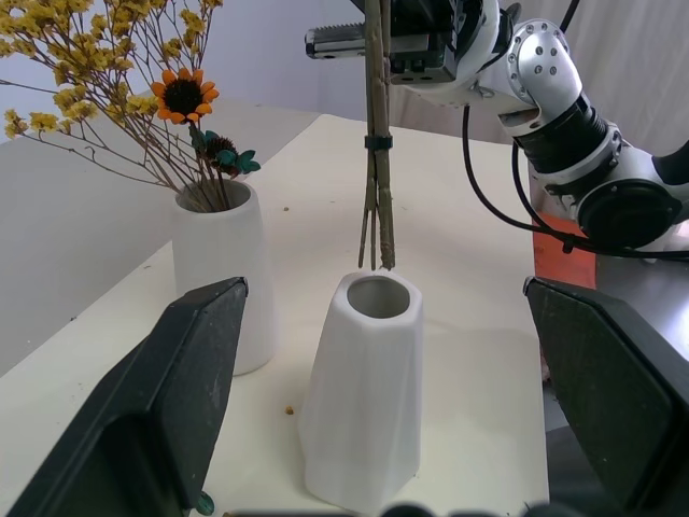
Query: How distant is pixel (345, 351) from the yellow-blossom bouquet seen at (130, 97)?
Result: Roughly 0.161m.
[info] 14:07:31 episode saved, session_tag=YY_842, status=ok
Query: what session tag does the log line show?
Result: the session tag is YY_842.
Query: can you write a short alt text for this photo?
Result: a robot arm holds a bundle of stems above a white container on a pale table, with dried flowers beside it.
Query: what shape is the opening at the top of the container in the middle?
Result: roughly round
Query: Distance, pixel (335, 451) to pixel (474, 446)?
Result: Best guess: 0.113m.
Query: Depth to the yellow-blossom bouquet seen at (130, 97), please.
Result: Looks like 0.206m.
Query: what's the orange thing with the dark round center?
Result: it's a flower that looks like a small sunflower.
